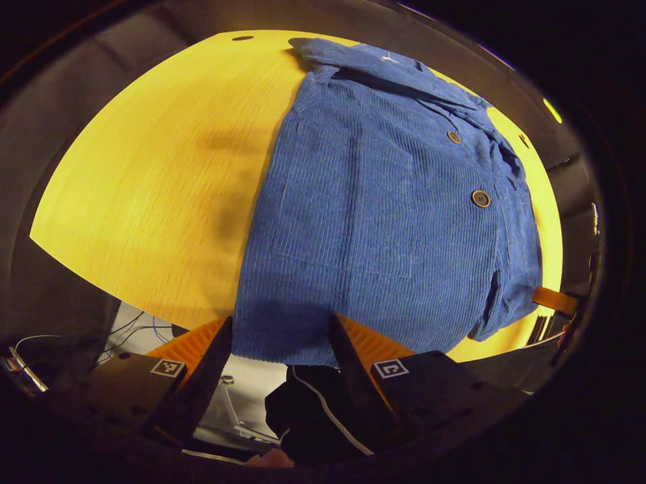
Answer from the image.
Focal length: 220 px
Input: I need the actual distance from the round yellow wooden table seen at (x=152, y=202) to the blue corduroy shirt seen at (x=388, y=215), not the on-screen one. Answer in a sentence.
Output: The vector from the round yellow wooden table seen at (x=152, y=202) to the blue corduroy shirt seen at (x=388, y=215) has a length of 21.0 centimetres.
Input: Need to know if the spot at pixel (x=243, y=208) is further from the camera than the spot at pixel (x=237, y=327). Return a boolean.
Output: True
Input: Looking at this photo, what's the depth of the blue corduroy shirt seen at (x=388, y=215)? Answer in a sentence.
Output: Measured from the camera, the blue corduroy shirt seen at (x=388, y=215) is 17.4 centimetres away.
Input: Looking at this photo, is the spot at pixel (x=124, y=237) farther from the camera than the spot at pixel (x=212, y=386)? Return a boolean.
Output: True
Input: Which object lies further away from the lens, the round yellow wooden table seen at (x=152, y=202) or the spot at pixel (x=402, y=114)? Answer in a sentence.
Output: Seen from the camera, of the round yellow wooden table seen at (x=152, y=202) and the spot at pixel (x=402, y=114) the further one is the spot at pixel (x=402, y=114).
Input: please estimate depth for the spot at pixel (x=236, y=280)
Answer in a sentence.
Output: The camera is separated from the spot at pixel (x=236, y=280) by 14.9 centimetres.
